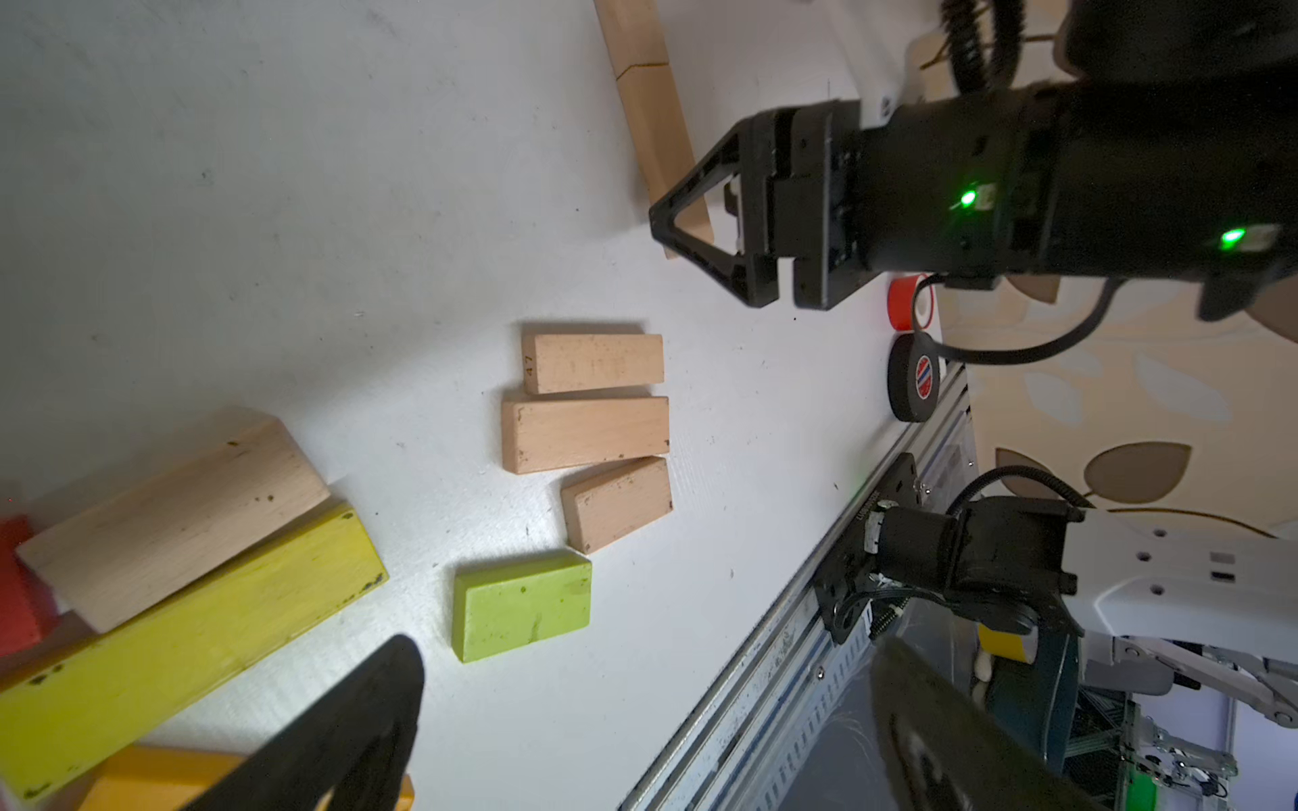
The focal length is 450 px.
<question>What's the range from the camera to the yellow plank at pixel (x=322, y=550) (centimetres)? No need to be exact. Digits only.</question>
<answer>15</answer>
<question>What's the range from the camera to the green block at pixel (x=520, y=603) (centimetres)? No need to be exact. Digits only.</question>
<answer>19</answer>
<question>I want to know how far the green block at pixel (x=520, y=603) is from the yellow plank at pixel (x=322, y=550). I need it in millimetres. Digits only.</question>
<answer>77</answer>
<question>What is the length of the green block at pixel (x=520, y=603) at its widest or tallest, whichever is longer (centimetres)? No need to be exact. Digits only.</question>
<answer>6</answer>
